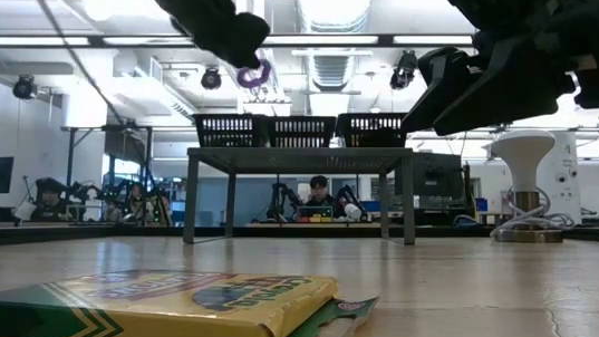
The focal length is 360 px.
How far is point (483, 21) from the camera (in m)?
0.297
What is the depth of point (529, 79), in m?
0.248
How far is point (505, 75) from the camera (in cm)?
24.8
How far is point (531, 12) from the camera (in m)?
0.265
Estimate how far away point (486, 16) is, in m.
0.289
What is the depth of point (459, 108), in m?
0.254
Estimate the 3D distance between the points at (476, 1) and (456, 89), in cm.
7.0
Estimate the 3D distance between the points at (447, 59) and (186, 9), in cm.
29.3
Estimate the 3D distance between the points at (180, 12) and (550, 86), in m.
0.376
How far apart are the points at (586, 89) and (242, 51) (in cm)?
32.2
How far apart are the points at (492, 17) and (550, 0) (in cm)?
3.9
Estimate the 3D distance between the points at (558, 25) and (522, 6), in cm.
5.7
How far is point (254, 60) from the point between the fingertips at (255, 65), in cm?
1.7
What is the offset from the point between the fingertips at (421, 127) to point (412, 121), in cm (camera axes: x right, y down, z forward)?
-0.1, -0.9, 2.1
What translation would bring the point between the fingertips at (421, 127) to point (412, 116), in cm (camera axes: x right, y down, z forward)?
-0.2, -1.2, 2.1
